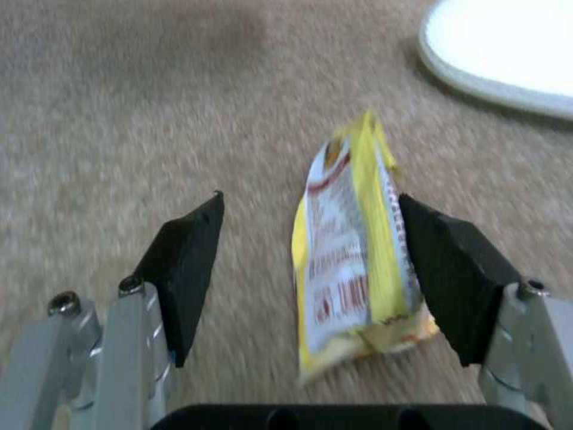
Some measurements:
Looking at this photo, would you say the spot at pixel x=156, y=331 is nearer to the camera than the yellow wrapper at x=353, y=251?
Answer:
Yes
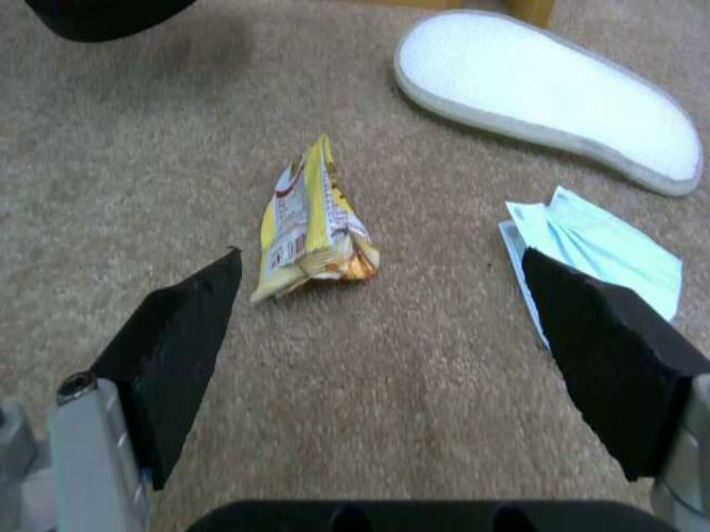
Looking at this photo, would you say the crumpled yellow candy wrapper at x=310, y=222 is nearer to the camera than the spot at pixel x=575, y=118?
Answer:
Yes
